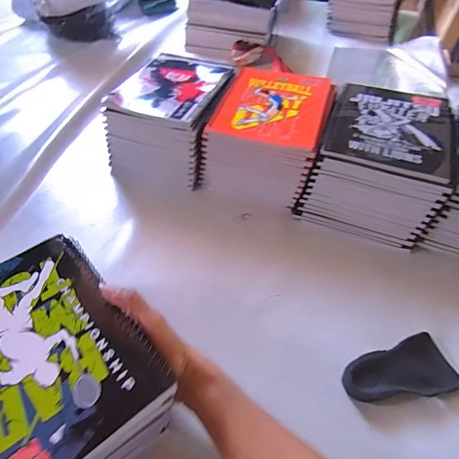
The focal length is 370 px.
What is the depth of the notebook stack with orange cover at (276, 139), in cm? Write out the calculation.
Edge pixels: (289, 72), (248, 200)
Actual size ~ 21.6 cm
Apparent size = sqrt((289 - 248)**2 + (200 - 72)**2) = 134 px
Depth = focal length * actual size / apparent size = 370 * 21.6 / 134 = 59.6 cm
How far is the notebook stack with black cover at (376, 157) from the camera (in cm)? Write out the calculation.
Edge pixels: (410, 93), (366, 238)
Actual size ~ 22.4 cm
Apparent size = sqrt((410 - 366)**2 + (238 - 93)**2) = 152 px
Depth = focal length * actual size / apparent size = 370 * 22.4 / 152 = 54.5 cm
